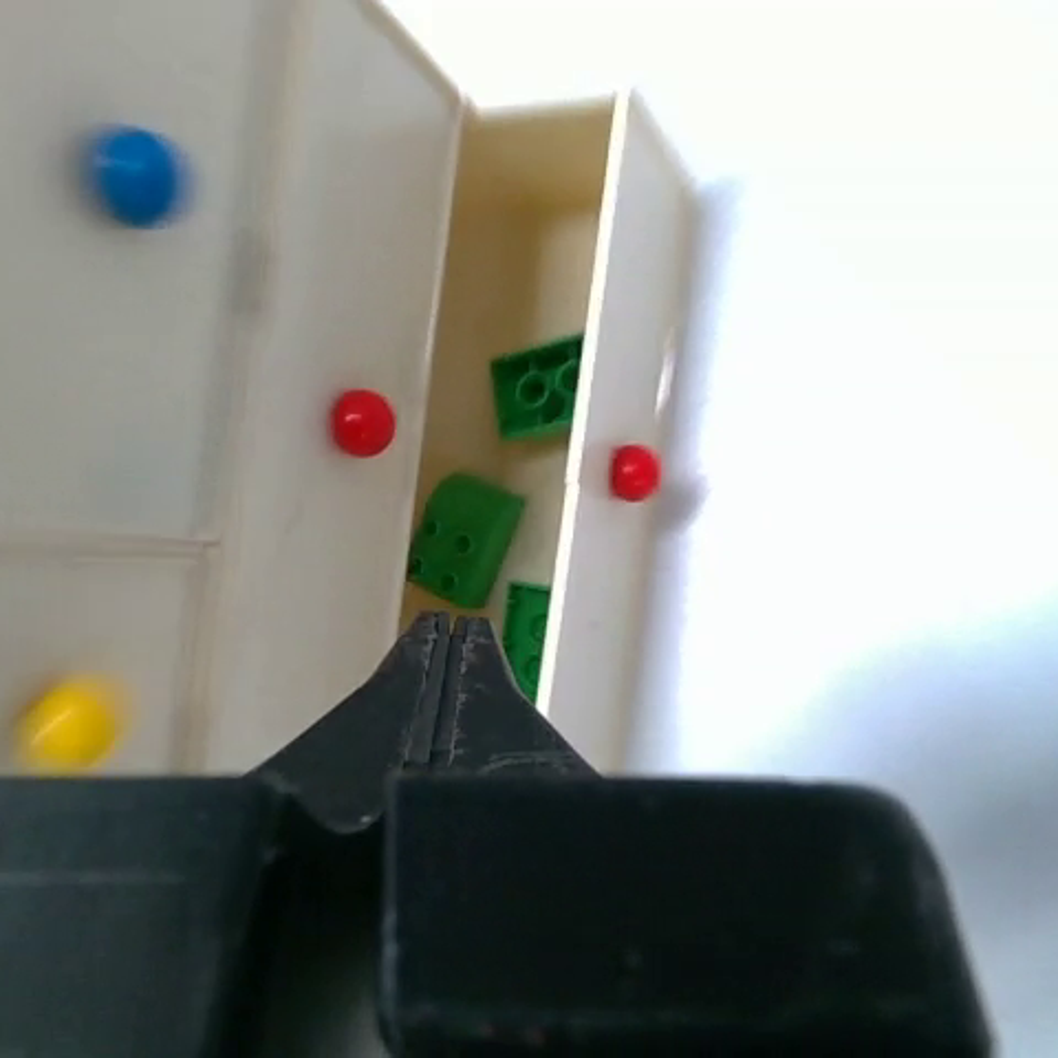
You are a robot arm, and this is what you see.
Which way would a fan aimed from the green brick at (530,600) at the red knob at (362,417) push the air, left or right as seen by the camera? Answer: left
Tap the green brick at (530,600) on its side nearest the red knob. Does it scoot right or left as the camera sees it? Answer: right
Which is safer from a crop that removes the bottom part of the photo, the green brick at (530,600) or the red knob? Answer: the red knob
